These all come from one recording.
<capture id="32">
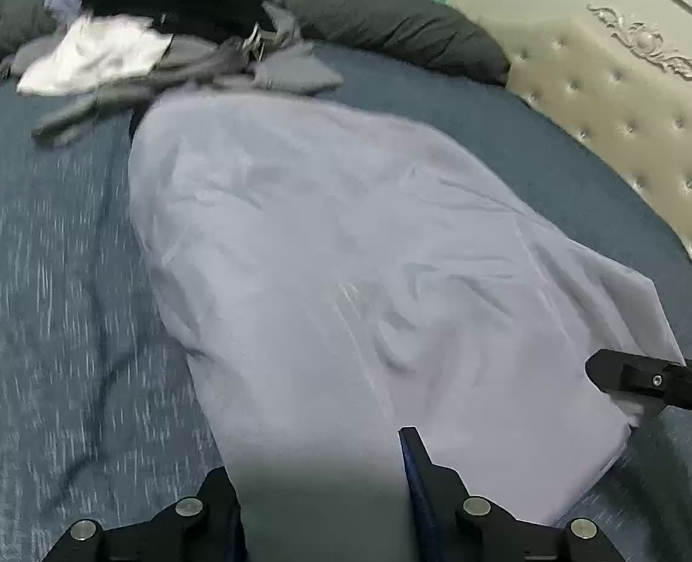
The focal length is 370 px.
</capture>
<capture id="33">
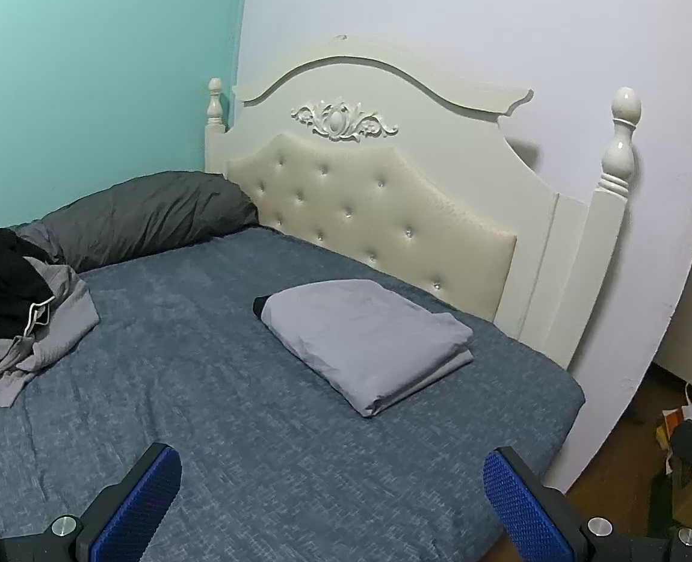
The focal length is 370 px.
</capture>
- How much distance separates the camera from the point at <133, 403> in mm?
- 505 millimeters
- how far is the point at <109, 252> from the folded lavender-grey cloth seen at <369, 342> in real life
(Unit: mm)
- 814 millimeters
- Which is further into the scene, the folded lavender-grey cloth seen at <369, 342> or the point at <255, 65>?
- the point at <255, 65>
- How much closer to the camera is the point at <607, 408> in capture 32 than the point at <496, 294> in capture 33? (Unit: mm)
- 614 millimeters
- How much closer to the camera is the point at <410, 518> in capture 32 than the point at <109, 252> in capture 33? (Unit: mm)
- 847 millimeters
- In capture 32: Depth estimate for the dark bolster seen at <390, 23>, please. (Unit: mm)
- 733 millimeters
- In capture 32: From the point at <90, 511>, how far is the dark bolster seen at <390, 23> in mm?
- 981 millimeters
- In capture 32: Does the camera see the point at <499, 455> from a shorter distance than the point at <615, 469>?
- yes
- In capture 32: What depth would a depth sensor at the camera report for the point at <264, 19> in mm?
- 501 millimeters
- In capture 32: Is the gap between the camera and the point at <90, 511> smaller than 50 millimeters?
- no
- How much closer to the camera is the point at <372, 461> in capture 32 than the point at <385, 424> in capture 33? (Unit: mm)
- 421 millimeters
